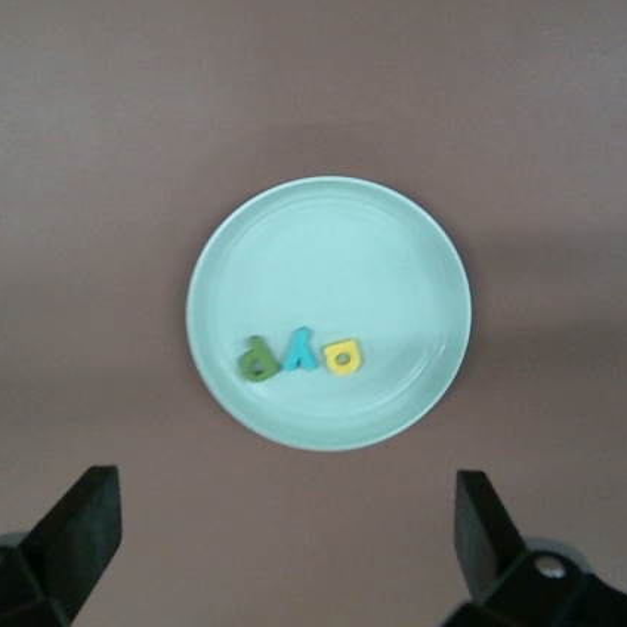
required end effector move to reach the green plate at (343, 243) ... right: 2 centimetres, up: 5 centimetres, forward: 25 centimetres
